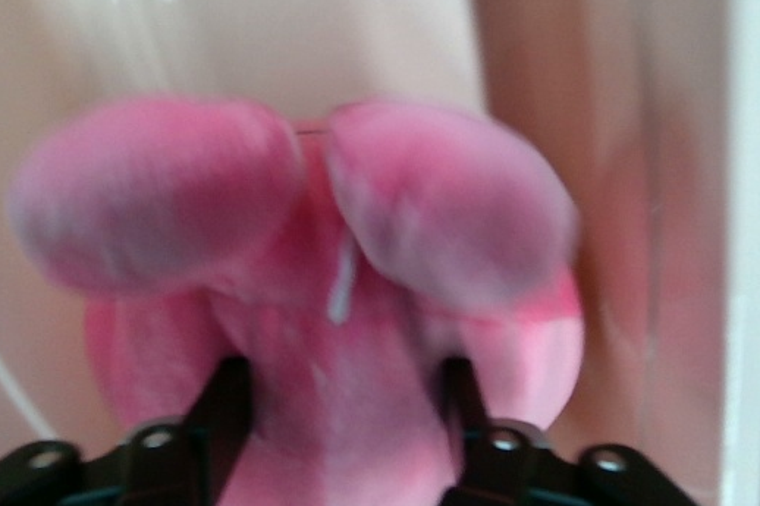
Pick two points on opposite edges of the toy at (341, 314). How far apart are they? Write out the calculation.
True span ≈ 15.1 cm
Endpoints: (87, 314), (578, 314)
Span in the image = 578 − 87 = 491 px
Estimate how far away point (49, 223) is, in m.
0.123
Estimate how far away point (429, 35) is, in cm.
24.3
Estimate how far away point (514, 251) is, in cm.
13.4
